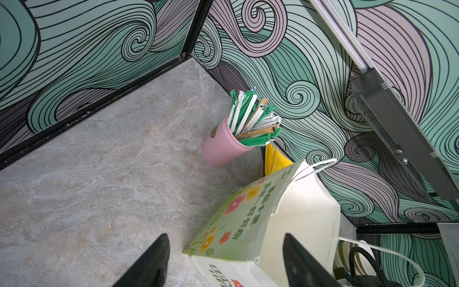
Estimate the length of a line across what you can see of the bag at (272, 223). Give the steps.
True size ≈ 28.8 cm
Opposite edges: (204, 227), (339, 221)
Apparent size = √((339 − 204)² + (227 − 221)²) = 135 px
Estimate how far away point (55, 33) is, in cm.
25.8
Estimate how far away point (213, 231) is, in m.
0.342
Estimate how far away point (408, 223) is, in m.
0.736
